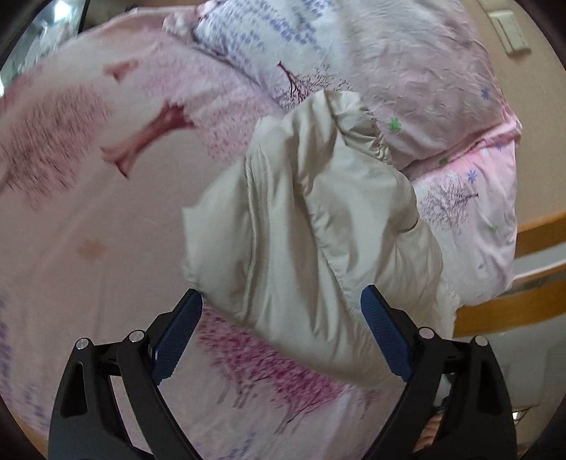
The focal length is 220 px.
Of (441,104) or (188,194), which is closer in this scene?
(188,194)

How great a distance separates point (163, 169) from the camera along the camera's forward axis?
0.161 metres

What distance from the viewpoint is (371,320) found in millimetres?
96

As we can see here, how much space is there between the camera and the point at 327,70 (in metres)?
0.210

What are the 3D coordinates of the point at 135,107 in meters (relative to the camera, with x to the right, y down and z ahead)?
(-0.138, -0.116, 0.147)

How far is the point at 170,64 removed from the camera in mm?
176

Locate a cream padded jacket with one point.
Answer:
[311,219]

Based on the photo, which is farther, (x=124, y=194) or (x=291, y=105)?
(x=291, y=105)

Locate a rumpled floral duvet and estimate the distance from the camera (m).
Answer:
(407, 71), 0.194 m

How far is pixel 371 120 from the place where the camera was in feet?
0.496

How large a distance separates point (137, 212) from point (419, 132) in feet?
1.207

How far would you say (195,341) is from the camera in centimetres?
14.7

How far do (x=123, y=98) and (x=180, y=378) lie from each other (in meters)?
0.255

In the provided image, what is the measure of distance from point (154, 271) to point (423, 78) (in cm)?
37.8

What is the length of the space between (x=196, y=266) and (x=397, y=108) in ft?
1.001

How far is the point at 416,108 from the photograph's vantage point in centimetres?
23.1

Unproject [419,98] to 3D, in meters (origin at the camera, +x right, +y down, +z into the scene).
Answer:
(0.192, -0.184, 0.218)

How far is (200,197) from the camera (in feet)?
0.588

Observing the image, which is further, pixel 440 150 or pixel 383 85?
pixel 440 150
